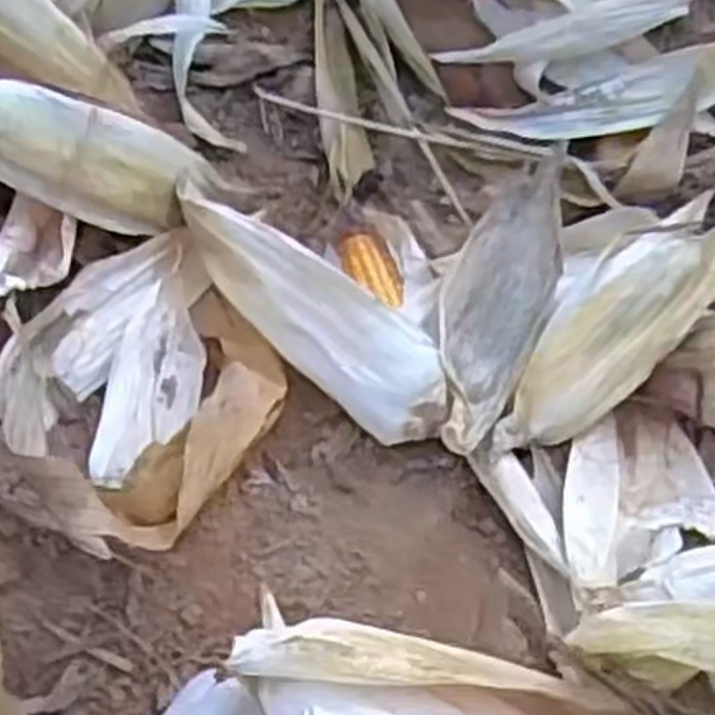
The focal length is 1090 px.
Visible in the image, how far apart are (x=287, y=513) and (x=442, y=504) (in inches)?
3.88

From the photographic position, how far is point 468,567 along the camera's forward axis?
0.663m

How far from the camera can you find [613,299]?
0.694 m

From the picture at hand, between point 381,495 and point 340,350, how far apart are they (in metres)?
0.097

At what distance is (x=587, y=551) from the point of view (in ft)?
2.125

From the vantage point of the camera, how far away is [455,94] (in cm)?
91.7

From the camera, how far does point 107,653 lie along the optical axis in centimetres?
59.4

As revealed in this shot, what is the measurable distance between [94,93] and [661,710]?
52.7 centimetres

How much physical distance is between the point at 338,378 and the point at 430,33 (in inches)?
16.01

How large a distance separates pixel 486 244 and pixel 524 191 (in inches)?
1.78

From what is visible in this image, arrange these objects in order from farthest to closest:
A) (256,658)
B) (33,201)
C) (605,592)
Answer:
(33,201)
(605,592)
(256,658)

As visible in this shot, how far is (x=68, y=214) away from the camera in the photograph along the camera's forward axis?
0.700 metres

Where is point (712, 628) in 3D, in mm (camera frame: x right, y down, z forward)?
(169, 129, 517)

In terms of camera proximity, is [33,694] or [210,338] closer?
[33,694]

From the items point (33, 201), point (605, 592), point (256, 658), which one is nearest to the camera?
point (256, 658)

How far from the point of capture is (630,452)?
714 mm

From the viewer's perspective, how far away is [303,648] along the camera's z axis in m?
0.543

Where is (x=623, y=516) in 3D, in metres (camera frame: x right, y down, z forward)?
(0.164, 0.098, 0.669)

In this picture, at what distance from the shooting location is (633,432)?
71.9 cm

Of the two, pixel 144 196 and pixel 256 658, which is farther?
pixel 144 196

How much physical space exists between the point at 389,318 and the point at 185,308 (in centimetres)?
15.0

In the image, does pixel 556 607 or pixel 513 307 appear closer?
pixel 556 607

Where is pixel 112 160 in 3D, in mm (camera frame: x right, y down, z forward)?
(-161, -129, 717)
